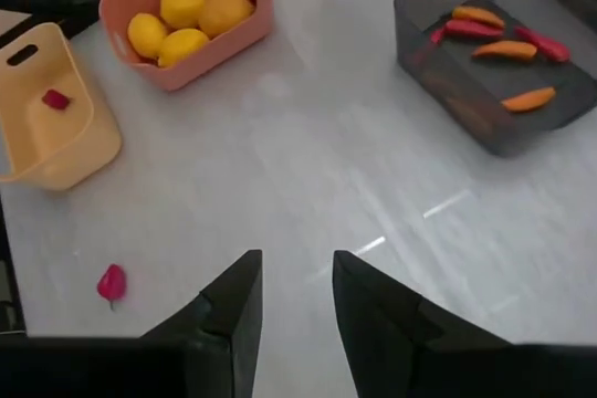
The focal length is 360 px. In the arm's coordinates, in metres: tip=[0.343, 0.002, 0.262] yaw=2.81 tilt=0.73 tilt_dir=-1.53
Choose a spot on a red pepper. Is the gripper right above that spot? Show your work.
Red pepper: at (554, 50)
Where the gripper would land: (360, 297)
Gap right in the picture: about 0.206 m
Gap up in the picture: about 0.234 m
Picture right, in the arm's axes = (cos(yaw), sin(yaw)) = (cos(2.81), sin(2.81)) = (-0.946, 0.326)
Picture up, in the arm's axes = (-sin(yaw), cos(yaw)) = (-0.326, -0.946)
Move = gap right * picture right + gap up * picture up = 0.206 * (-0.946, 0.326) + 0.234 * (-0.326, -0.946) = (-0.271, -0.154) m
Target = tip + move = (0.343, 0.002) + (-0.271, -0.154) = (0.072, -0.152) m
Length of the move = sqrt((-0.271)^2 + (-0.154)^2) = 0.312 m
Lined up (within 0.02 m)? 0.312 >= 0.02, so no
